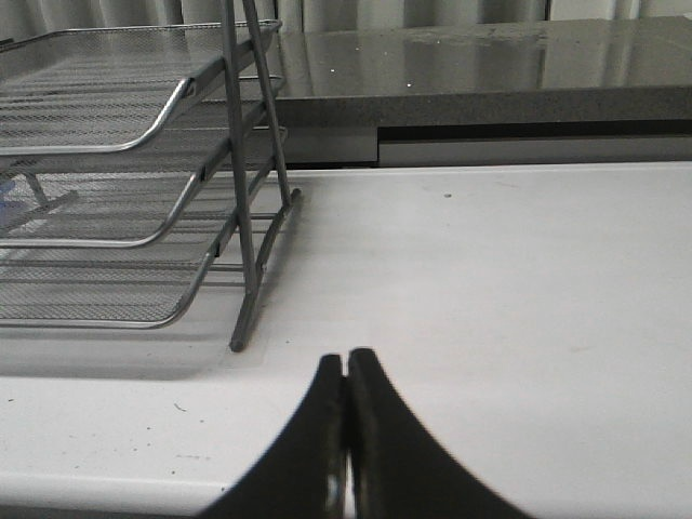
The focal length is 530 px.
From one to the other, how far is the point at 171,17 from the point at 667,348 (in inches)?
48.84

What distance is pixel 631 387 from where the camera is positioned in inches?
13.47

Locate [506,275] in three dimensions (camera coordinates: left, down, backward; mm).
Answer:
(-141, 24, -461)

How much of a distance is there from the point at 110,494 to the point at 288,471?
28.0 centimetres

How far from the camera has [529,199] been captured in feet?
1.923

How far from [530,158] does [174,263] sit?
0.448 m

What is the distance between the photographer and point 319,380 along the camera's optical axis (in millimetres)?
97

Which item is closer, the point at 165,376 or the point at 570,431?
the point at 570,431

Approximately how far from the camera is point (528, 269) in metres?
0.466

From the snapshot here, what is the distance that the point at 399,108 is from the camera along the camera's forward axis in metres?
0.648

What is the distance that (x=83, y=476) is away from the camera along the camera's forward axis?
30.7cm

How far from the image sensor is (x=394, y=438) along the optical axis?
0.078 m

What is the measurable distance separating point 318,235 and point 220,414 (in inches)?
9.43

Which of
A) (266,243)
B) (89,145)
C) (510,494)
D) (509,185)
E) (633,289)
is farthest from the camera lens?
(509,185)

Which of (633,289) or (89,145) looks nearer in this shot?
(89,145)

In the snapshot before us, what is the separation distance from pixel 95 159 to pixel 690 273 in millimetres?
463

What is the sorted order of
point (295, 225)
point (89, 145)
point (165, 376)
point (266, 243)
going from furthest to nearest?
1. point (295, 225)
2. point (266, 243)
3. point (165, 376)
4. point (89, 145)

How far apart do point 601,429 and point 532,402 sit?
0.040 meters

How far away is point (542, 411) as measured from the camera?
32.9 cm

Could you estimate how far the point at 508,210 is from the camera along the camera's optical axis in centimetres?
56.6

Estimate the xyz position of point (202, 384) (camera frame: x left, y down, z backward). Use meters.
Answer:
(0.095, 0.094, -0.365)

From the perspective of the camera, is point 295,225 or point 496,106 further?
point 496,106

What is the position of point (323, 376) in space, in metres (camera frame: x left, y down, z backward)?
(0.004, 0.025, -0.103)
